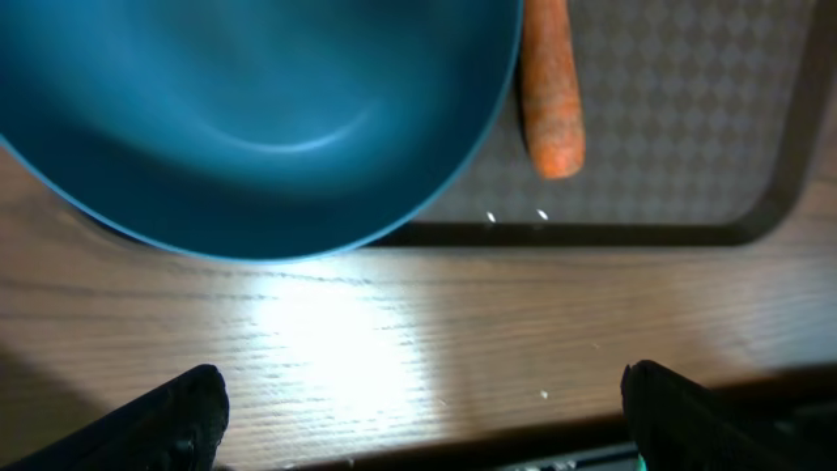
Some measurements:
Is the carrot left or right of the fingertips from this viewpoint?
right
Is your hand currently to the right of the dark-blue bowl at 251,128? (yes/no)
Yes.
